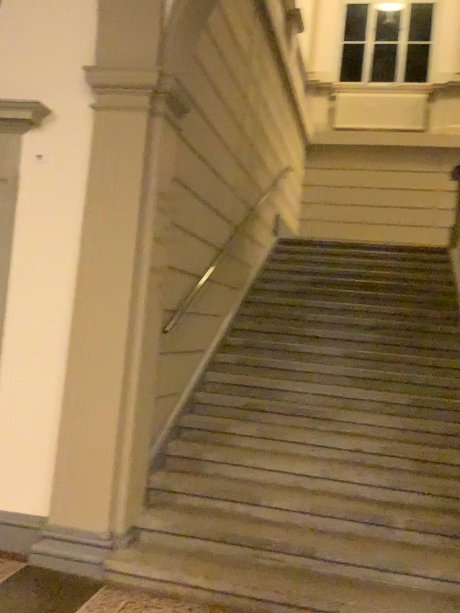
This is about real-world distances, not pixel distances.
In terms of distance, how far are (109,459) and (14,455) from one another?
0.68m

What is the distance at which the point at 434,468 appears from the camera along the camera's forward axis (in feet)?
15.1

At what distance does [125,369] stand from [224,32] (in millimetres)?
2538

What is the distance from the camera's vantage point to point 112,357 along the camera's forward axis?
403 cm

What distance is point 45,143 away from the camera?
4274 millimetres

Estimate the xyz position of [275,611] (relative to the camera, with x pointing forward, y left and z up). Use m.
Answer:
(3.57, -0.23, -1.59)

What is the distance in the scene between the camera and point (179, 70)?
4.16 metres

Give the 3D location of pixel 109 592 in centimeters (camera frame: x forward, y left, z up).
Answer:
(365, 65, -153)

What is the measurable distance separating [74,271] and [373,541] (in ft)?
8.00

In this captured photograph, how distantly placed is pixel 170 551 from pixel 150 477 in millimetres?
785

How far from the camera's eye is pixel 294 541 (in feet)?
13.2

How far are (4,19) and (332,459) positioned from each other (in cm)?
368

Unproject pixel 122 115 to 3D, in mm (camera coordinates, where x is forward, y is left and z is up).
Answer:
(4077, 652, 1161)

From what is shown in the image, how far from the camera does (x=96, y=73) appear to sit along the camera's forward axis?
13.4ft

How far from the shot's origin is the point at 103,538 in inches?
158

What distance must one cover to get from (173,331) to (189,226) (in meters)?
0.73

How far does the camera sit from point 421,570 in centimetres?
387

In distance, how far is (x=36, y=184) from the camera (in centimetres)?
427
